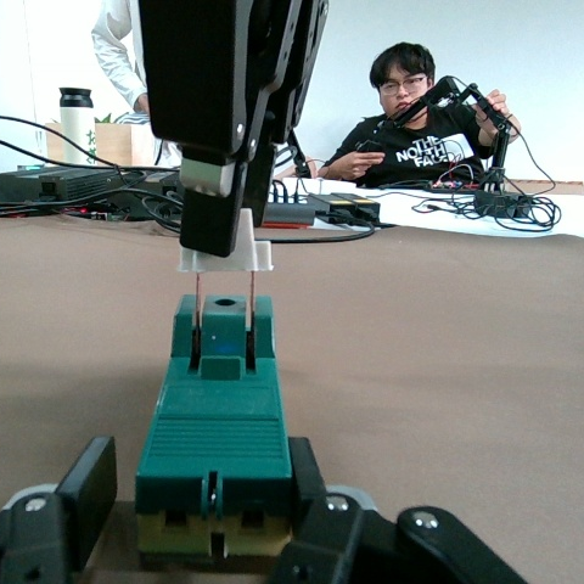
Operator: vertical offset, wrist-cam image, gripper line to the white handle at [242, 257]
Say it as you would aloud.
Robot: eight centimetres up
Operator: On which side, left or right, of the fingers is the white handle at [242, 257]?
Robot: right
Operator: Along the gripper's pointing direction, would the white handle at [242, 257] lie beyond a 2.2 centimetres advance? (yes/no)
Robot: yes
